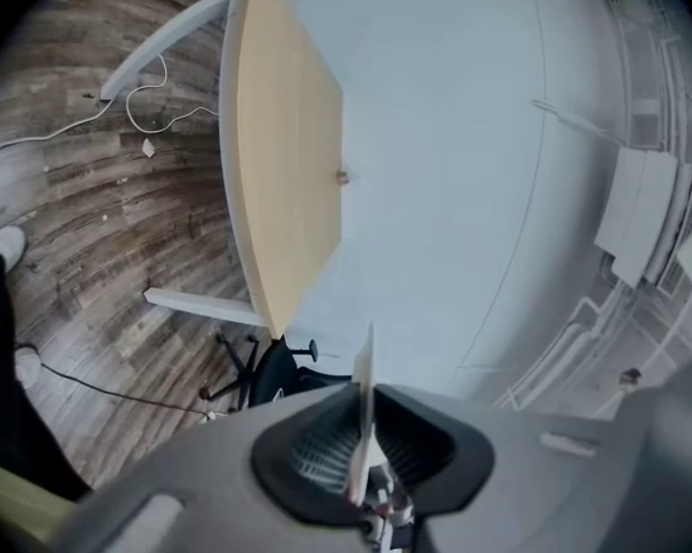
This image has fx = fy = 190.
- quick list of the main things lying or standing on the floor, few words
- desk, black swivel chair, cables, white scrap
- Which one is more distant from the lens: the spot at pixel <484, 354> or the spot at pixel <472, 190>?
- The spot at pixel <484, 354>, I'd say.
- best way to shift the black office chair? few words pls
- roll it, don't lift it
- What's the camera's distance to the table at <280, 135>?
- 0.5 m from the camera.
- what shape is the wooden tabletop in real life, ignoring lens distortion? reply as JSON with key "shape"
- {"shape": "rectangular"}
